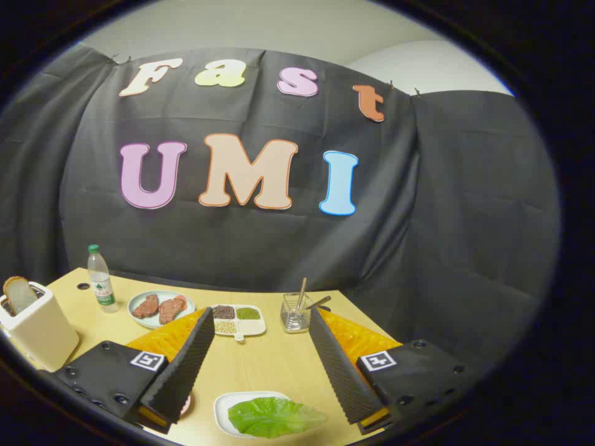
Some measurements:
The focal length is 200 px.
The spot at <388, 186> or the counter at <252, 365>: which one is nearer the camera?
counter at <252, 365>
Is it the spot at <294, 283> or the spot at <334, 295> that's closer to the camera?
spot at <334, 295>
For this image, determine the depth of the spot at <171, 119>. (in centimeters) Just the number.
64.1
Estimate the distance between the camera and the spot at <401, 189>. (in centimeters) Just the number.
96.4
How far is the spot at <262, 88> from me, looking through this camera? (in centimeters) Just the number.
75.3
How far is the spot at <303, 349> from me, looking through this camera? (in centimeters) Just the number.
40.6
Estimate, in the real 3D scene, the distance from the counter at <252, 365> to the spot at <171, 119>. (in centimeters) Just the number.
102.4
